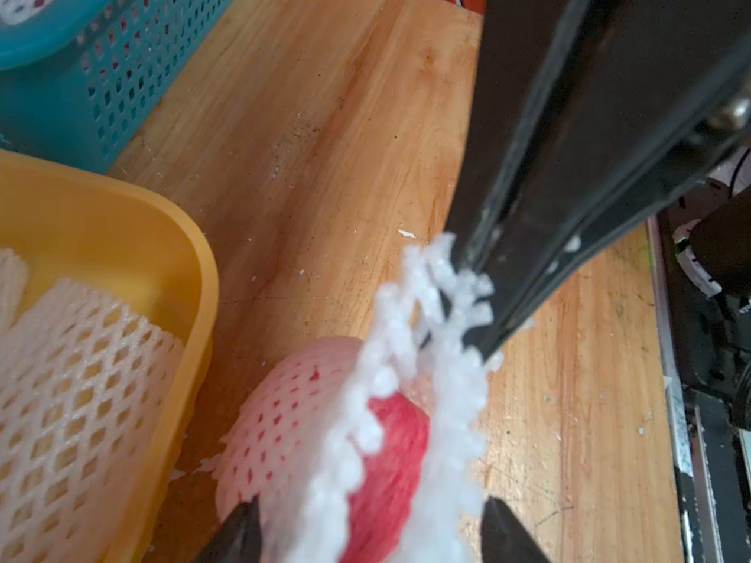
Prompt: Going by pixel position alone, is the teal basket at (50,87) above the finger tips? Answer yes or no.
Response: yes

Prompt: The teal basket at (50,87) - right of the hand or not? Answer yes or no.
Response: no

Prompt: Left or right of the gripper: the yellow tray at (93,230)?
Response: left

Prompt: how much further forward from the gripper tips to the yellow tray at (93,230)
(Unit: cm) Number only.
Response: 10.7

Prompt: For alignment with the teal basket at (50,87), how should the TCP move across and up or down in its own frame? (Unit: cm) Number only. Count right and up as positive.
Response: -13.1, 8.5

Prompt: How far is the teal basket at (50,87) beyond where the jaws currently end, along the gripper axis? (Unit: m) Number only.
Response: 0.119

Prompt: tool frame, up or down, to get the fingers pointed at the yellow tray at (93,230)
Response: up

